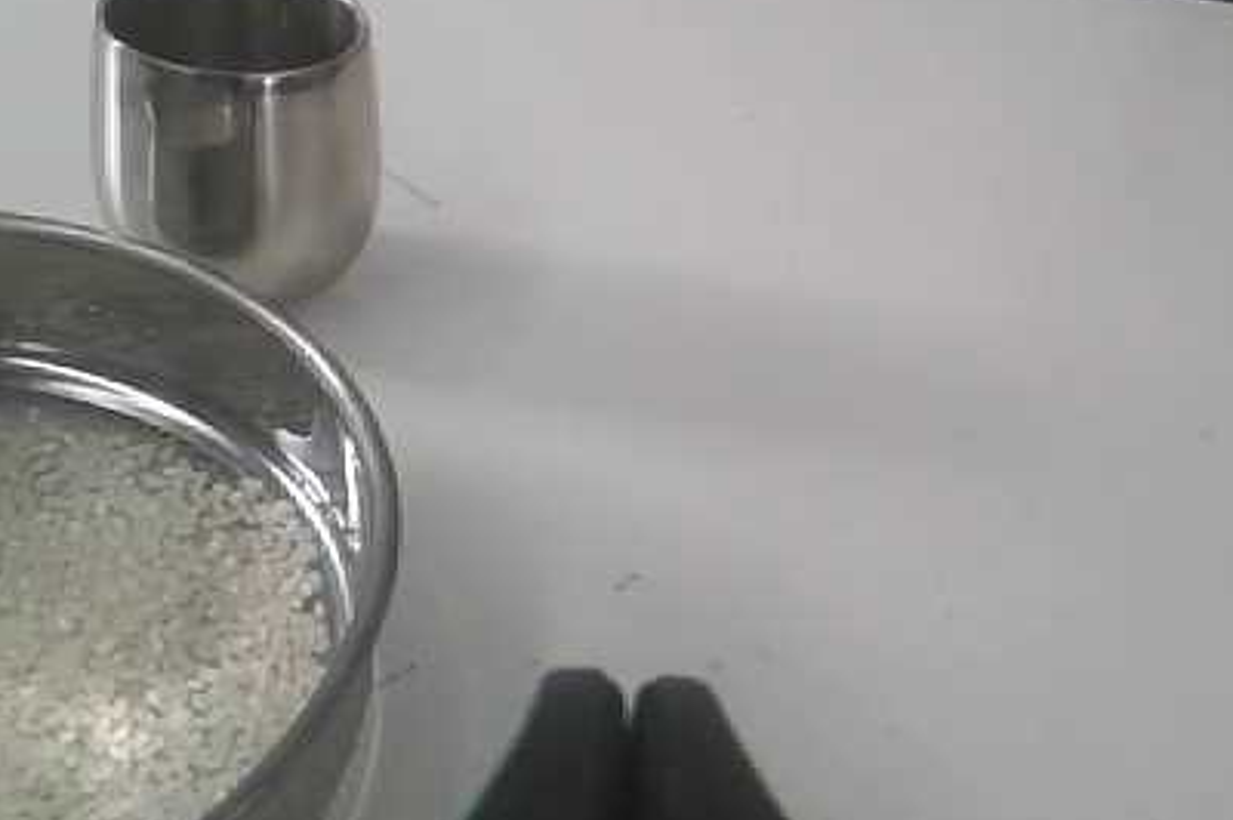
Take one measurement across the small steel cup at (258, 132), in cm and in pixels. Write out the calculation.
Real size ≈ 7.2 cm
Edge pixels: (94, 132), (377, 132)
Size in pixels = 377 - 94 = 283 px
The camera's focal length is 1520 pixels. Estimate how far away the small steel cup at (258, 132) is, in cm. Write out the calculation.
Distance = focal length × real size / size in pixels = 1520 × 7.2 / 283 = 38.7 cm
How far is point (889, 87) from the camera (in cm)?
60.6
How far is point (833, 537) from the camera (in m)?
0.382
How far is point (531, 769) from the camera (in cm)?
9.9
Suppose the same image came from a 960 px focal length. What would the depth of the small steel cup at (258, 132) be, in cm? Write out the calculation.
Distance = focal length × real size / size in pixels = 960 × 7.2 / 283 = 24.4 cm
